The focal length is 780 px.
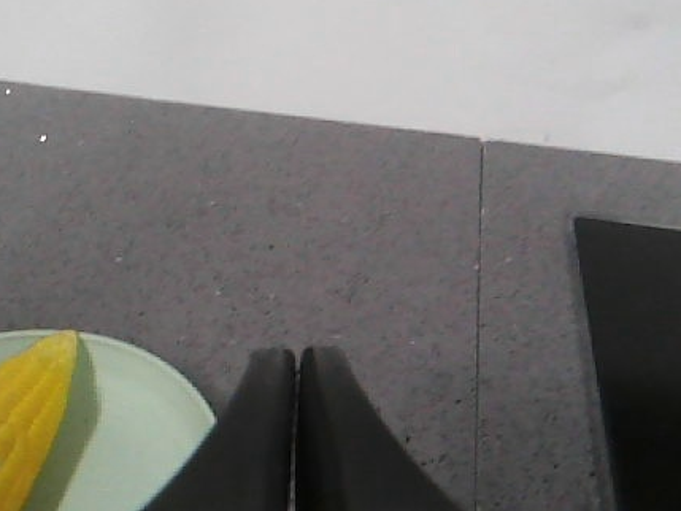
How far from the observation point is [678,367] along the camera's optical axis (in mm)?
437

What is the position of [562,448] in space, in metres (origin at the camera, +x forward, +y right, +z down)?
(0.393, 0.106, 0.092)

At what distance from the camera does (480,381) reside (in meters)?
0.424

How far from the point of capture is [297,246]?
50.8 cm

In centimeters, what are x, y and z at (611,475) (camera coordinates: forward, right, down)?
(38.0, 12.4, 10.1)

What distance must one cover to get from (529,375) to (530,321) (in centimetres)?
4.5

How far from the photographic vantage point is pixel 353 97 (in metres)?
0.632

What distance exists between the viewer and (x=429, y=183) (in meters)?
0.577

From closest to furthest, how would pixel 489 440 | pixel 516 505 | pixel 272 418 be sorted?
1. pixel 272 418
2. pixel 516 505
3. pixel 489 440

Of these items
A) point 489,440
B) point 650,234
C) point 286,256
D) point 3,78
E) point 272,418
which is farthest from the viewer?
point 3,78

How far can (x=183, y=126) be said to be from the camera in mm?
625

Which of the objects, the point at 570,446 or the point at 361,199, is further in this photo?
the point at 361,199

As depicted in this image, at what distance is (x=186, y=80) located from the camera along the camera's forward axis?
0.646 m

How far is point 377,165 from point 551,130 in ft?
0.474

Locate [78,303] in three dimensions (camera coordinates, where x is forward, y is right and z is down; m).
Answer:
(0.450, -0.151, 0.028)

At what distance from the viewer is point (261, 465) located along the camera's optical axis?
0.278ft

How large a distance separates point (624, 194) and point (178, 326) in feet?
1.105

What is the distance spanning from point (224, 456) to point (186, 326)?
1.194ft

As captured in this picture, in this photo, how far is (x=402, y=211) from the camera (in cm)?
54.6

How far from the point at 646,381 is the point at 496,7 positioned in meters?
0.288

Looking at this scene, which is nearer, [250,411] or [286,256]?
[250,411]

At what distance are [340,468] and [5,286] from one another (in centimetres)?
42.2
